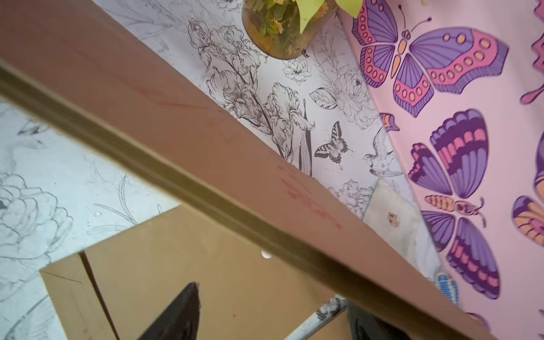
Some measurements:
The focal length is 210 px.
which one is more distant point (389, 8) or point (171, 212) Point (389, 8) is the farther one.
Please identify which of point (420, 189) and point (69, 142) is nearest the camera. Point (69, 142), it seems.
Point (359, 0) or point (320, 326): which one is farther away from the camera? Point (320, 326) is the more distant one.
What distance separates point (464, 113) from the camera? About 15.2 inches.
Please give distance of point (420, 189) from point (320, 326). They're about 14.5 inches apart.
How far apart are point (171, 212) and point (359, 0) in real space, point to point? Just about 12.7 inches.
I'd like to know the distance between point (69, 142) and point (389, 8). 23.2 inches
